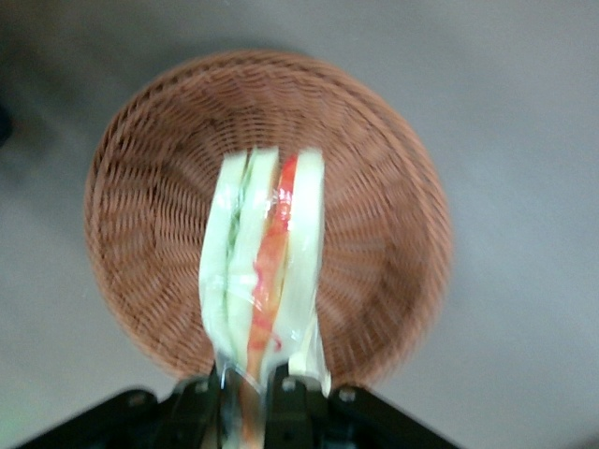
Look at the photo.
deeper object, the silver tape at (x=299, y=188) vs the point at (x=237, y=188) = Can't see any silver tape.
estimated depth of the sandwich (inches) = 5.3
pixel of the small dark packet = Can't see any small dark packet.
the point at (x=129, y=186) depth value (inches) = 11.8
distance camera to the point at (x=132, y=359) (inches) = 15.6
